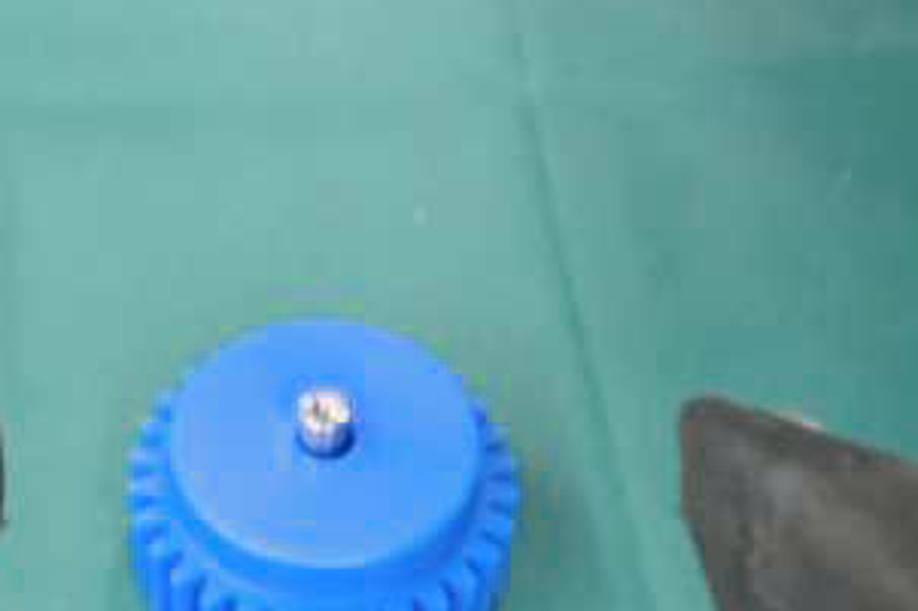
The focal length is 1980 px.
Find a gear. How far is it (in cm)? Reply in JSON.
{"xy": [323, 509], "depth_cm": 43.3}
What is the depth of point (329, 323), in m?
0.465
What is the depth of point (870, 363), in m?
0.513
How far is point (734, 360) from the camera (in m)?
0.511
